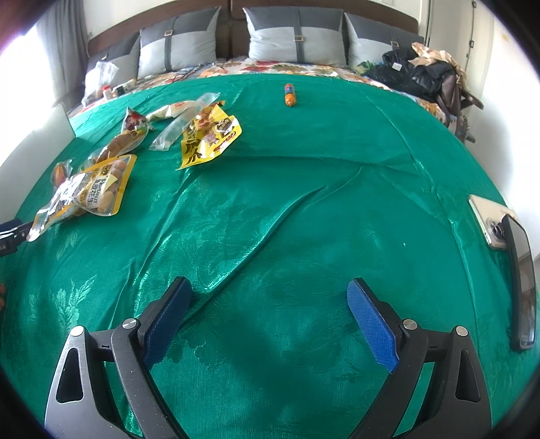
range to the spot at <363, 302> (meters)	0.09
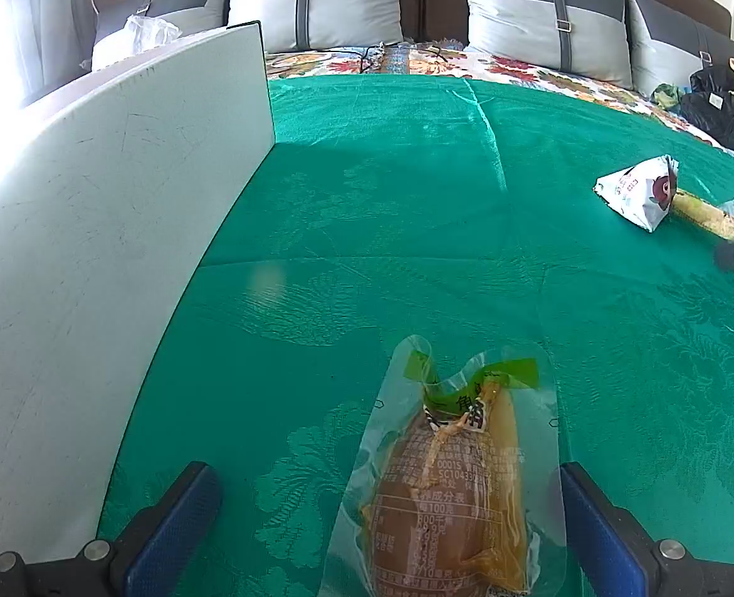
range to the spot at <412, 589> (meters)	0.06
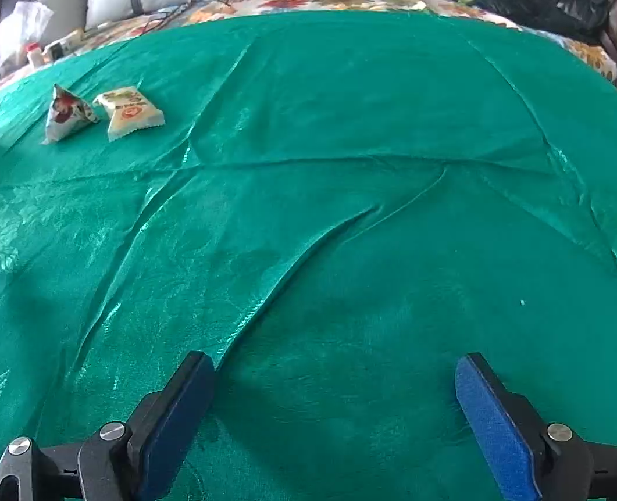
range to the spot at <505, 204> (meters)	0.16
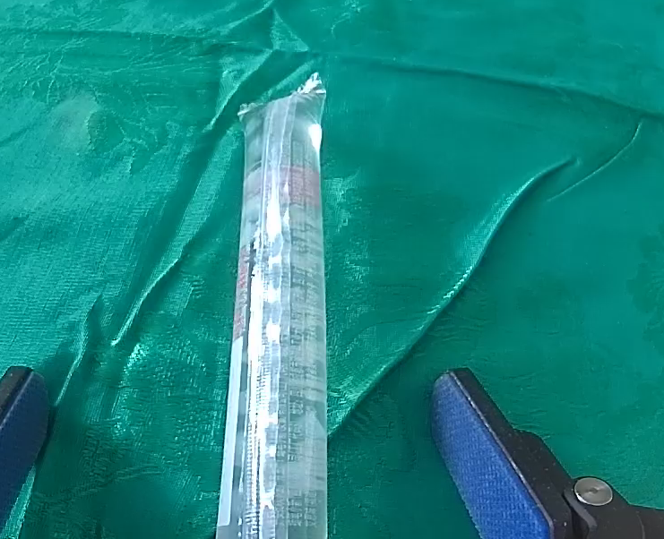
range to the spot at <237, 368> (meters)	0.11
